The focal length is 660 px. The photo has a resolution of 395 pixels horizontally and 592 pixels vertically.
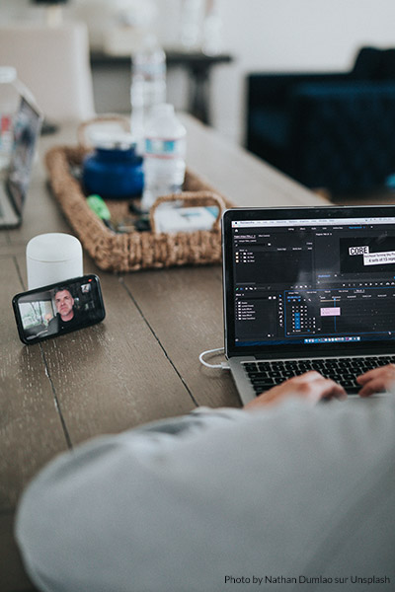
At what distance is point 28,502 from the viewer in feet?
1.77

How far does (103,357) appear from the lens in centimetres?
102

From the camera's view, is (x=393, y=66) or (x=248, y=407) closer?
(x=248, y=407)

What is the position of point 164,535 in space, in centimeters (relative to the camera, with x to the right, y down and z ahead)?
(-3, 20, 56)

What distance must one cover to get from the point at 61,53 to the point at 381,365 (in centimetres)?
225

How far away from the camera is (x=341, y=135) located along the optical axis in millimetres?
3662

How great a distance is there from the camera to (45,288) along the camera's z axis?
1.04m

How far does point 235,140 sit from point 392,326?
14.8 ft

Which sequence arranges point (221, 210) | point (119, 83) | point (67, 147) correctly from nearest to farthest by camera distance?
1. point (221, 210)
2. point (67, 147)
3. point (119, 83)

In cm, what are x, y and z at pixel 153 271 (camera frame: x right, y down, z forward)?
(-9, -5, 137)

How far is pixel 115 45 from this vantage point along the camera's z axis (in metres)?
4.40

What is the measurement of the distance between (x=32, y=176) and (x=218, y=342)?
114cm

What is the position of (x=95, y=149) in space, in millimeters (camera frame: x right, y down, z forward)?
(-265, -380, 1710)

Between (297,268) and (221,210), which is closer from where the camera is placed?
(297,268)

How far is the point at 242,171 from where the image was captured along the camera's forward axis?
209 centimetres

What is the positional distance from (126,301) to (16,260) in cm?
31

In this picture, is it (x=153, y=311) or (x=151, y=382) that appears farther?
(x=153, y=311)

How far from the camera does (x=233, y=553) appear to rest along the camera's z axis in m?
0.60

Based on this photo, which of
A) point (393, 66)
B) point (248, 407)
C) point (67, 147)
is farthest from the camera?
point (393, 66)

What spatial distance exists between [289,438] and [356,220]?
549 mm

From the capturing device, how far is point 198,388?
3.10ft

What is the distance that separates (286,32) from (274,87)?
3.67ft

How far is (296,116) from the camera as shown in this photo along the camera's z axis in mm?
3598
